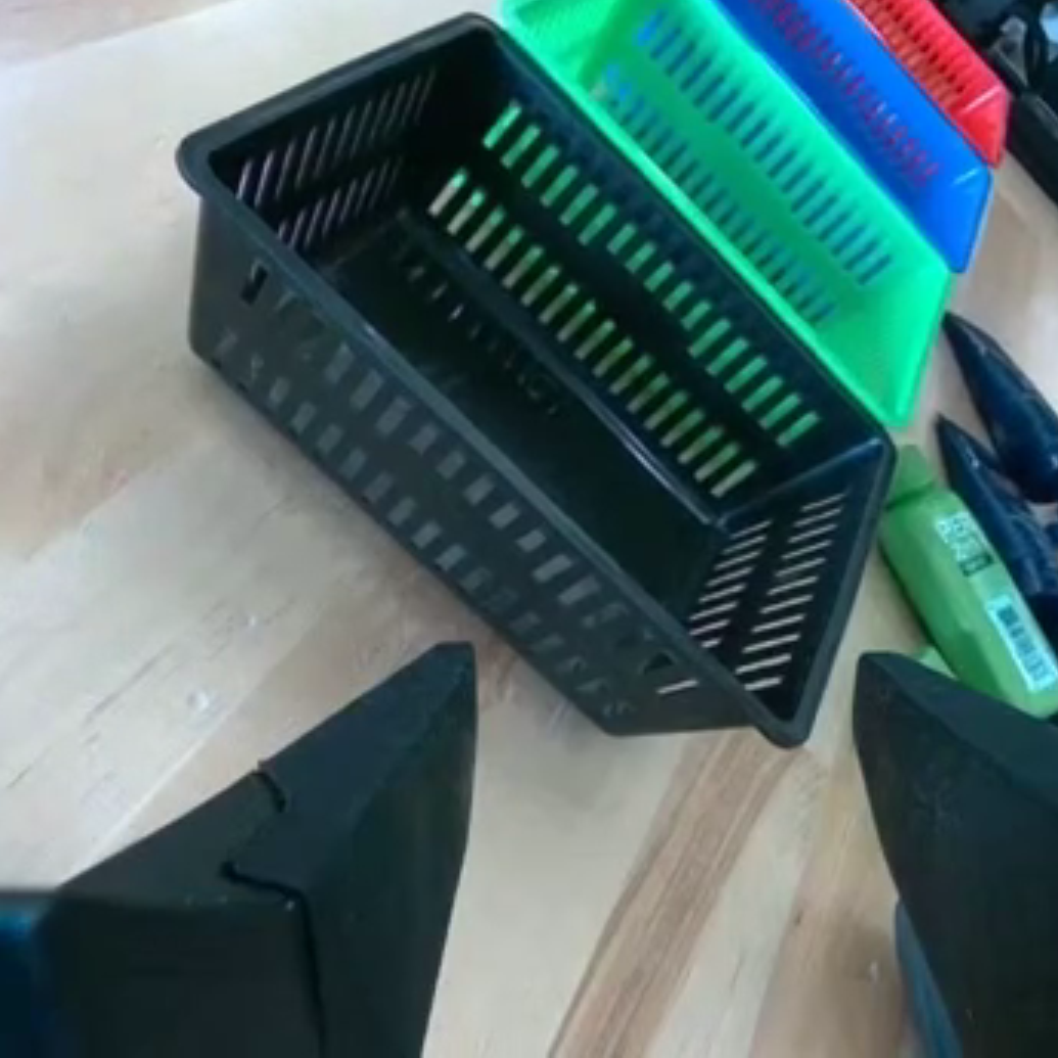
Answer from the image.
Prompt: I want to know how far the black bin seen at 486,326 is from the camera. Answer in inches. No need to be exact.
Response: 11 in.

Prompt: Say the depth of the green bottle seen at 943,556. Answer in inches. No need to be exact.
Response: 12 in.

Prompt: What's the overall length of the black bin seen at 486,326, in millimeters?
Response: 161 mm.

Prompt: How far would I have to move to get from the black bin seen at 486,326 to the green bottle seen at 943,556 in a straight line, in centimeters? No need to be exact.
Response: 16 cm.

